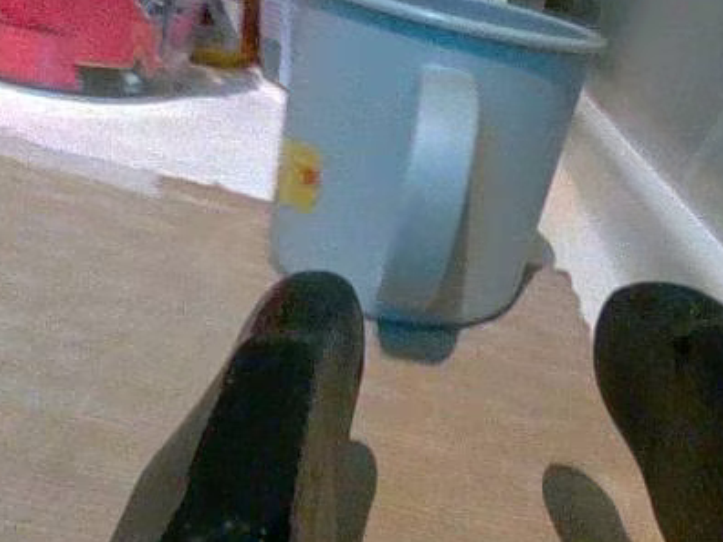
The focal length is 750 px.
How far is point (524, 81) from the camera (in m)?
0.167
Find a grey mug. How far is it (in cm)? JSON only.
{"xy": [422, 166], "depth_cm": 14.4}
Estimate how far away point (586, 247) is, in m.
0.265
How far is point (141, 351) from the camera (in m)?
0.159
